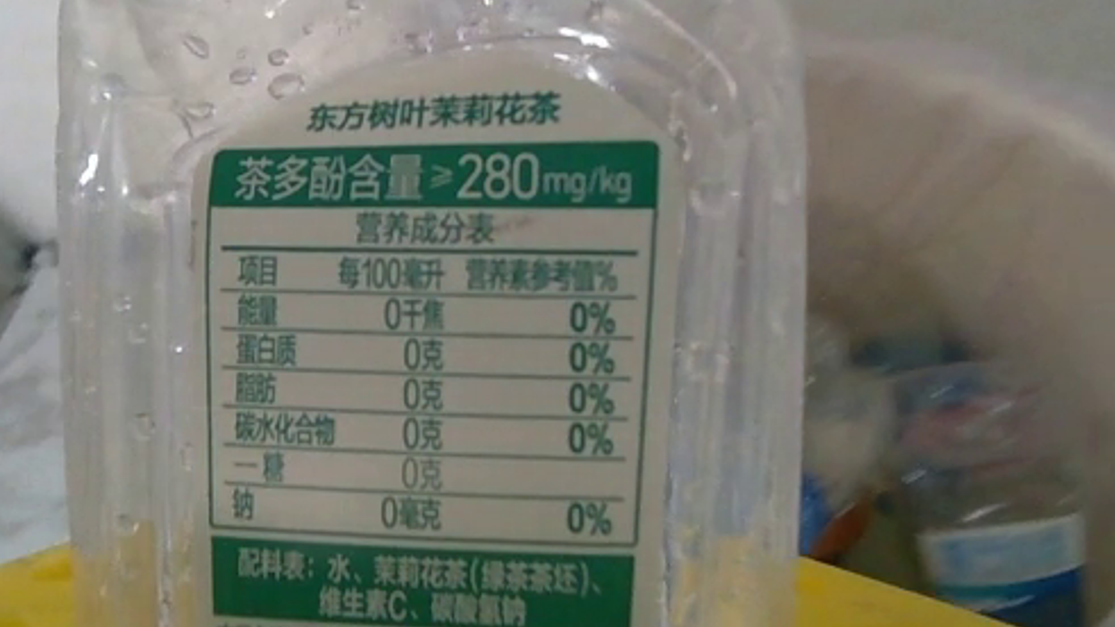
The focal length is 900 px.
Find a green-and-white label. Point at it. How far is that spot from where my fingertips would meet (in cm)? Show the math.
Where the fingertips would meet: at (432, 579), depth ≈ 9.3 cm
Green-and-white label: at (439, 278), depth ≈ 6.2 cm
Ahead = object depth − fingertip depth = 6.2 − 9.3 = -3.1 cm
Right of the fingertips ≈ 0.0 cm
Down from the fingertips ≈ -3.3 cm
Total distance = √(ahead² + right² + down²) = √((-3.1)² + 0.0² + (-3.3)²) = 4.5 cm
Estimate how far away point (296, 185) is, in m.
0.06
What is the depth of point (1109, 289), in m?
0.26
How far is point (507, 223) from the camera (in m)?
0.06
